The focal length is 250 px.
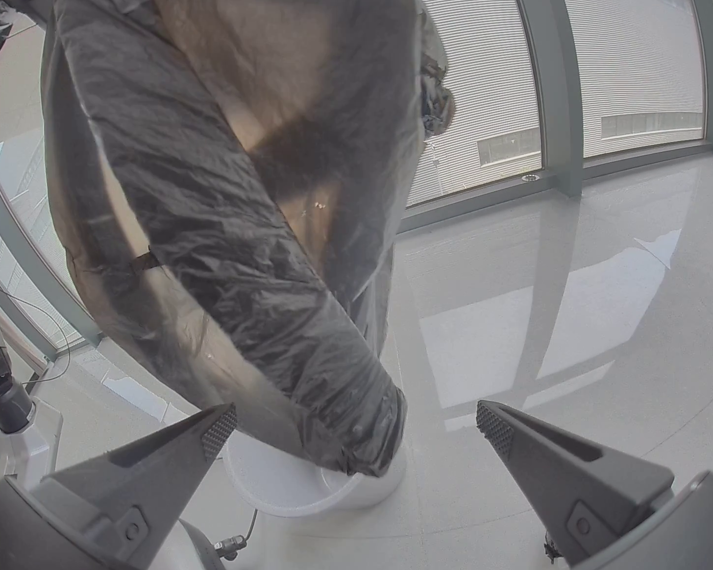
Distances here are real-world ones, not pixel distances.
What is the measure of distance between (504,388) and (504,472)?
0.523 feet

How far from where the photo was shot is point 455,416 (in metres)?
0.430

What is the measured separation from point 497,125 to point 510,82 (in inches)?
6.87

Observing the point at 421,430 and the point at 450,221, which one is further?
the point at 450,221

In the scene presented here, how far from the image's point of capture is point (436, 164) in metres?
0.876

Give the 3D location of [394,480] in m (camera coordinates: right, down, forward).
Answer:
(0.064, 0.324, 0.356)

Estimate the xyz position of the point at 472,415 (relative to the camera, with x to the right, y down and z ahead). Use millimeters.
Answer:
(216, 244, 416)

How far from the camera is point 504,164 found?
0.858 meters

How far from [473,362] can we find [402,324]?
207mm

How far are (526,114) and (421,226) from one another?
61.5cm

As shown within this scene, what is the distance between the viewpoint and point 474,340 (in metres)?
0.532

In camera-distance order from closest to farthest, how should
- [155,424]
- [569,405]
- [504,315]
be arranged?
1. [569,405]
2. [504,315]
3. [155,424]

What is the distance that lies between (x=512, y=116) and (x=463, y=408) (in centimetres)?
99.3

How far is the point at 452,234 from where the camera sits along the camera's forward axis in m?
0.838

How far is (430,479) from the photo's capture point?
0.361 metres

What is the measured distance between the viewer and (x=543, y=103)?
0.665 m

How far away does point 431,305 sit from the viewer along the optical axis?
65.4 cm

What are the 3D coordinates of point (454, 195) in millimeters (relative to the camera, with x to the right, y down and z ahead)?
(382, -345, 912)

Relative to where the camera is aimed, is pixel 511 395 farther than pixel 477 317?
No

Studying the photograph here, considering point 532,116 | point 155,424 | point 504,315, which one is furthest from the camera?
point 532,116

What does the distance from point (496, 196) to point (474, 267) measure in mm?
365

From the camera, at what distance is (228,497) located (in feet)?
1.412
